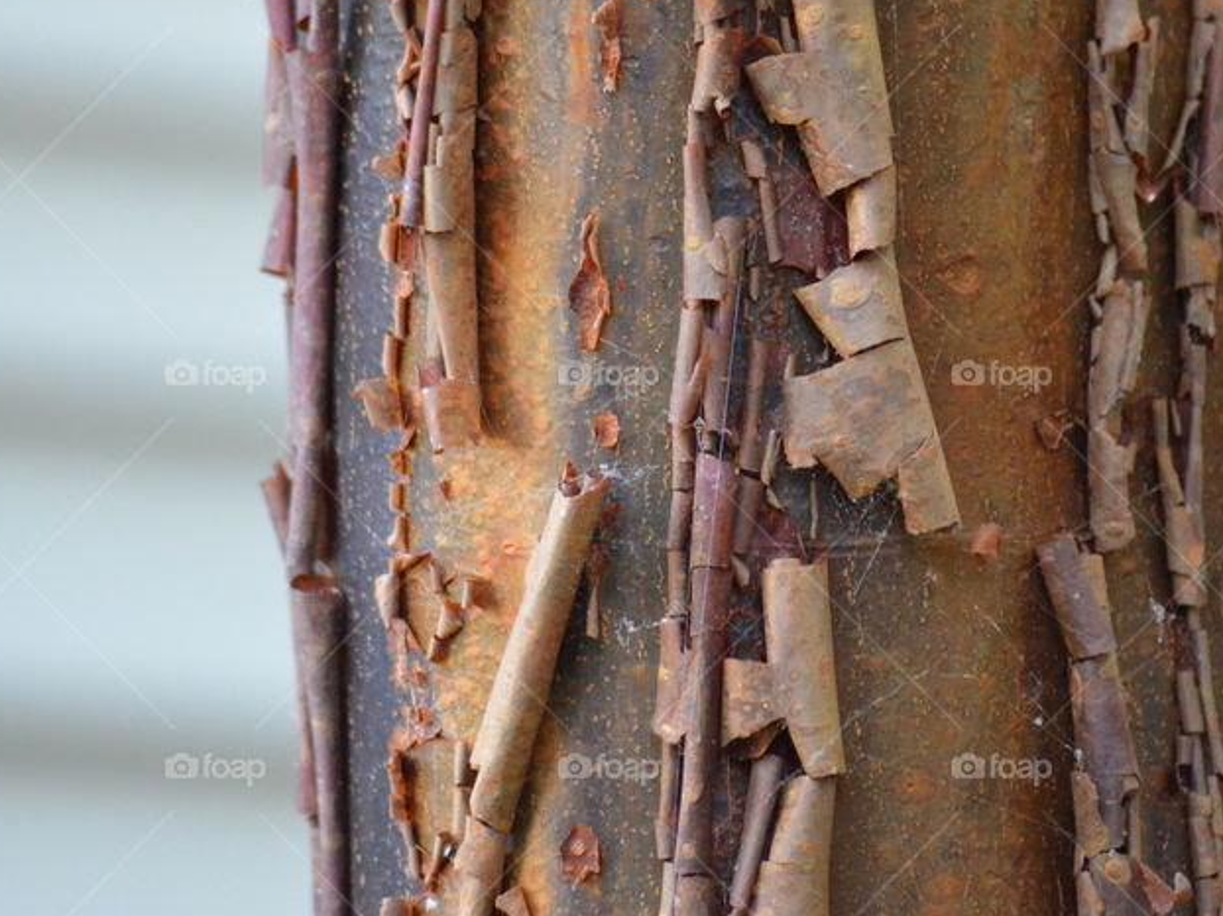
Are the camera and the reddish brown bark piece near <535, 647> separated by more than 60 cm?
Nope

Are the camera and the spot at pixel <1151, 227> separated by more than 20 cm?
Yep

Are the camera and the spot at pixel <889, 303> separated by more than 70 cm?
Nope

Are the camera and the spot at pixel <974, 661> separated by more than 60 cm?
Nope

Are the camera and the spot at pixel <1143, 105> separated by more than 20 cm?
Yep

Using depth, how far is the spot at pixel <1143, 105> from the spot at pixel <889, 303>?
Roughly 1.9 in.

